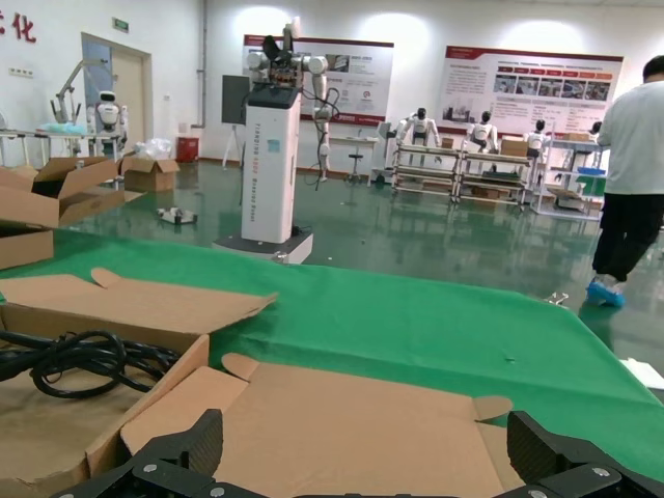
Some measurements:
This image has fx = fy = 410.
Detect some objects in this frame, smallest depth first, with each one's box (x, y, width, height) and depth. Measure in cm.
- open cardboard box: [0, 269, 276, 229], 32.6 cm
- open cardboard box: [121, 354, 402, 144], 34.6 cm
- black cable: [0, 330, 181, 69], 36.2 cm
- open cardboard box: [0, 158, 125, 112], 73.2 cm
- white humanoid robot: [213, 18, 125, 246], 258.8 cm
- white humanoid robot: [86, 91, 43, 62], 549.1 cm
- open cardboard box: [120, 156, 59, 36], 550.4 cm
- white plastic bag: [135, 138, 37, 22], 578.7 cm
- green exit sign: [112, 18, 17, 15], 583.7 cm
- white humanoid robot: [524, 119, 23, 40], 616.4 cm
- wall poster board: [437, 46, 187, 88], 619.6 cm
- white humanoid robot: [467, 111, 31, 43], 642.3 cm
- white humanoid robot: [397, 108, 43, 58], 650.6 cm
- metal shelf rack: [392, 144, 70, 57], 655.7 cm
- wall poster board: [243, 35, 151, 91], 672.2 cm
- red box: [176, 137, 23, 26], 710.8 cm

